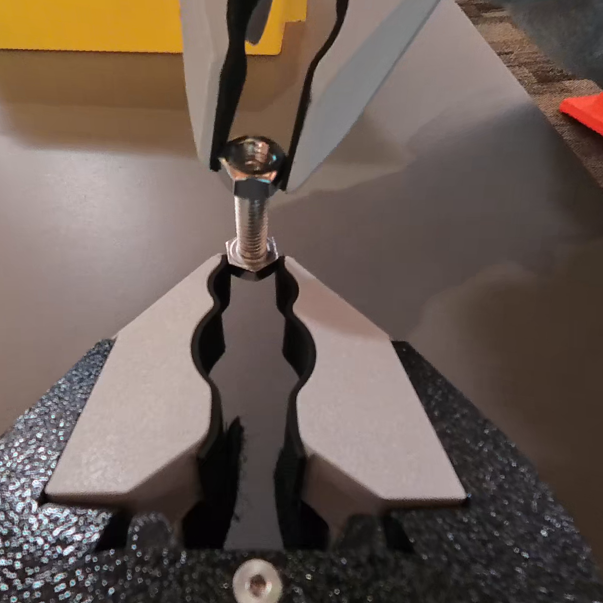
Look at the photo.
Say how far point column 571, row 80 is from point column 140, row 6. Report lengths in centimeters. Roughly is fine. 184
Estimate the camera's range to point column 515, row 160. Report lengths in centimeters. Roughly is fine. 26
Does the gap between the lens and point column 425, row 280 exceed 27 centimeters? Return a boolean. false
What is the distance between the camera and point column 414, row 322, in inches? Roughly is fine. 8
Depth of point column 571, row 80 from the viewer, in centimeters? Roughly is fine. 164
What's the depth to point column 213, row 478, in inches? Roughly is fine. 6
